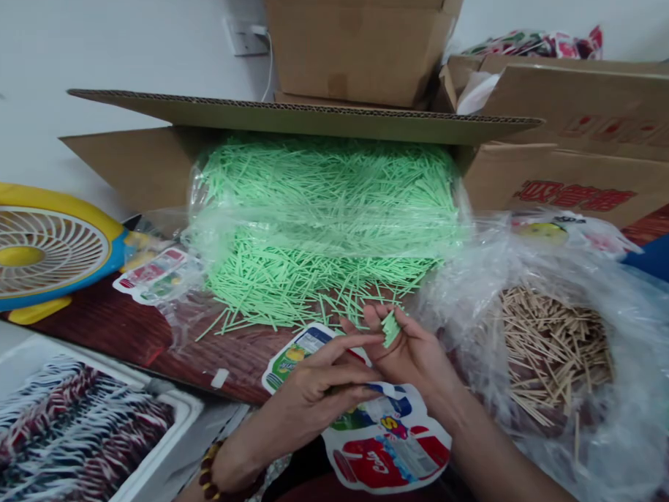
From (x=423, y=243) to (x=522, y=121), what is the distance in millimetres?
251

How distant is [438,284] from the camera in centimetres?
38.8

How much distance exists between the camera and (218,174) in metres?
0.455

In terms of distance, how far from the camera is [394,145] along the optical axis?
46.2 cm

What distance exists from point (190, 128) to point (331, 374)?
0.527 m

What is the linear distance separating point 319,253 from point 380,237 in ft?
0.384

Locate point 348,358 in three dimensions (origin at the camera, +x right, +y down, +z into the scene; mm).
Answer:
(17, 159, 259)

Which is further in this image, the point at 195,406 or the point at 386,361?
the point at 195,406

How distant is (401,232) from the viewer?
1.340 feet

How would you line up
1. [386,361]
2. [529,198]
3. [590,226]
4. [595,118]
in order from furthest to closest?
[529,198] → [590,226] → [595,118] → [386,361]

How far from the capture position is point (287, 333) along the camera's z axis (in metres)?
0.407

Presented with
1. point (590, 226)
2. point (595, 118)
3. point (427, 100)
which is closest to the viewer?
point (595, 118)

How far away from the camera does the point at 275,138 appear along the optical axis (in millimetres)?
484

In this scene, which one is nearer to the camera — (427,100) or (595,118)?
(595,118)

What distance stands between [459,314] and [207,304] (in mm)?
431

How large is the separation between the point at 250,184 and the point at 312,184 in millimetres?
123

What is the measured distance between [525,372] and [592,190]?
1.735ft

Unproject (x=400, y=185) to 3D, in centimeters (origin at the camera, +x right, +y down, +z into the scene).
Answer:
(13.5, -17.6, 45.5)

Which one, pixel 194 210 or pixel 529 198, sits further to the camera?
pixel 529 198

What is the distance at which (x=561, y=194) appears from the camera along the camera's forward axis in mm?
496

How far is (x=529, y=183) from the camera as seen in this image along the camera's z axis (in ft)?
1.640

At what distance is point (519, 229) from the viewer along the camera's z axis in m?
0.511

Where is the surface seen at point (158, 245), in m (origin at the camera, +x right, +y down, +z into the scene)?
(-0.392, -0.017, 0.543)
